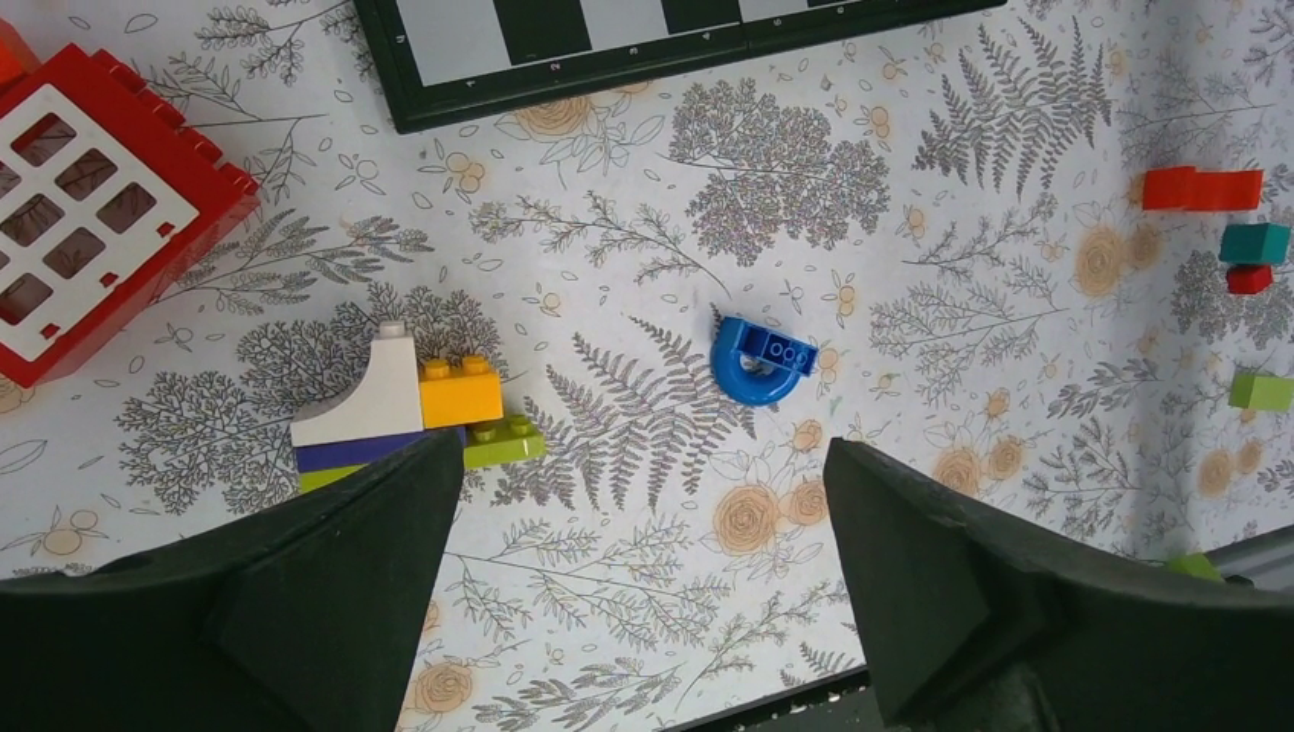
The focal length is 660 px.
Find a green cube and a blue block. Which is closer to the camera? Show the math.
Green cube: at (1259, 392), depth ≈ 48.4 cm
Blue block: at (762, 388), depth ≈ 33.5 cm
Depths: 33.5 < 48.4
Closer: blue block
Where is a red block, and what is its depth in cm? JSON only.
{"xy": [1252, 275], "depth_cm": 45.7}
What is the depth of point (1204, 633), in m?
0.048
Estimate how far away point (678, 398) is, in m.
0.335
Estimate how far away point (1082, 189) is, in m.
0.409
